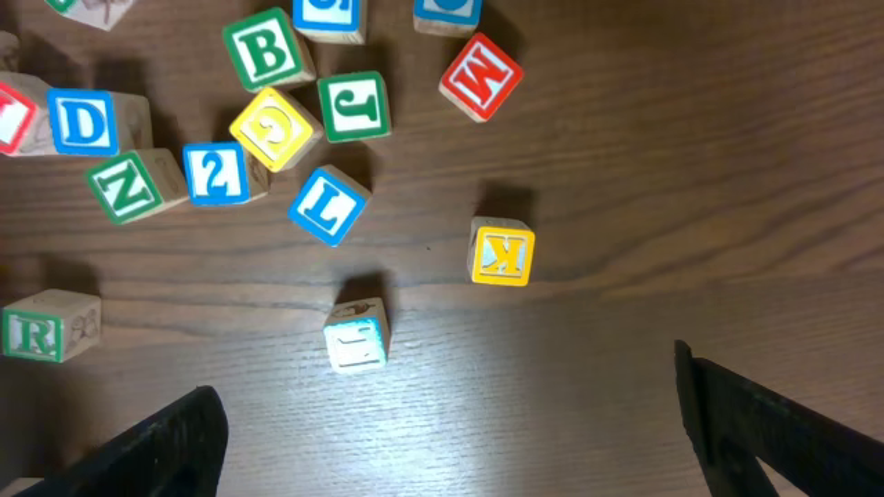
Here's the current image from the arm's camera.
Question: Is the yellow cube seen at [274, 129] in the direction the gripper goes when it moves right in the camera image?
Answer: no

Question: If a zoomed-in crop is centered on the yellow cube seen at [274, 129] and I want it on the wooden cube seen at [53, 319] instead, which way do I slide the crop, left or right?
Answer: left

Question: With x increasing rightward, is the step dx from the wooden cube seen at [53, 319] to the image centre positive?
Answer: yes

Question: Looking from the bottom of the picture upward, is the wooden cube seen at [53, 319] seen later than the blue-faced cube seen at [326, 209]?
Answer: no

